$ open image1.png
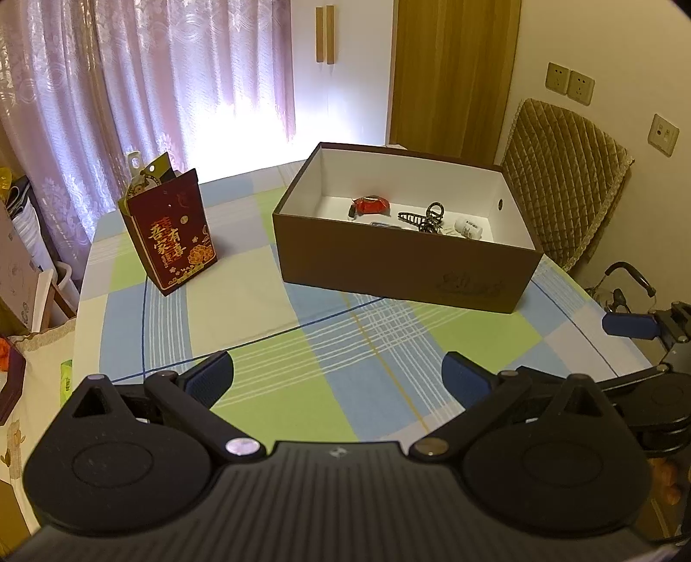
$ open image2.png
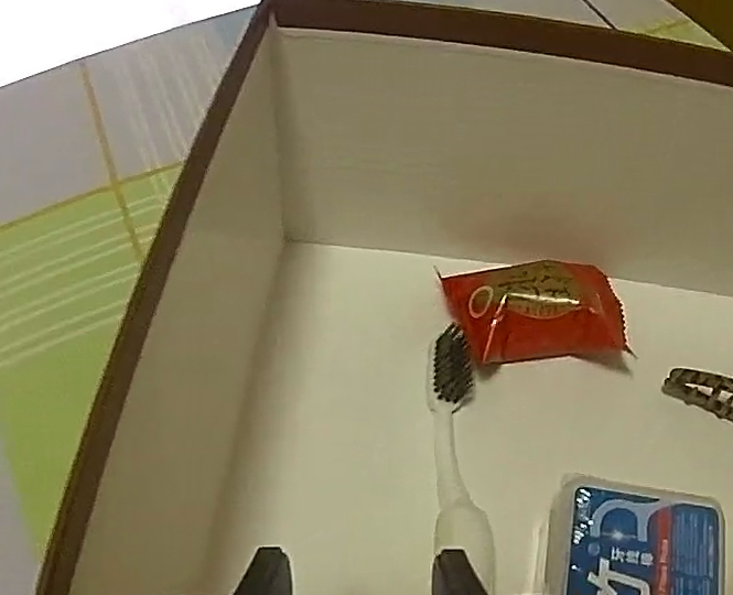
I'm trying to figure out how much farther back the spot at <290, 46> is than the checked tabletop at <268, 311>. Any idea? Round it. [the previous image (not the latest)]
around 77 cm
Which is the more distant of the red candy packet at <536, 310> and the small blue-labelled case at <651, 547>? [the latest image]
the red candy packet
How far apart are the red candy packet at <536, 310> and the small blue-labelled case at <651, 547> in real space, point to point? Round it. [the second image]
around 10 cm
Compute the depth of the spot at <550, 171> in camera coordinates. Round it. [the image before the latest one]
around 79 cm
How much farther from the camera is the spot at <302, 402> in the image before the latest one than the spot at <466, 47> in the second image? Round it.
8 cm
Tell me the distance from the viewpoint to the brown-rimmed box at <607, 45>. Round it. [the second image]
around 25 cm
